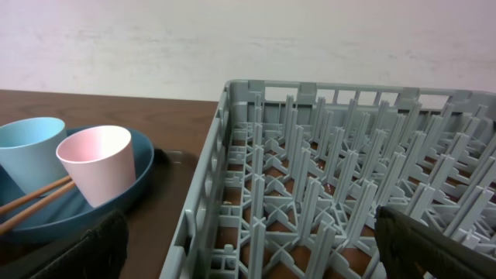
Which edge of the photo, right or left, is the pink cup nearer to?
[a] left
[b] right
[a] left
If the gripper sweeps from the far left of the camera view to the far right, does it pass the pink cup after or before passing its current position?
[a] after
[b] before
[b] before
If only the left half of the picture were kept, would the part of the blue plate near (x=59, y=213) be cropped out?
[a] no
[b] yes
[a] no
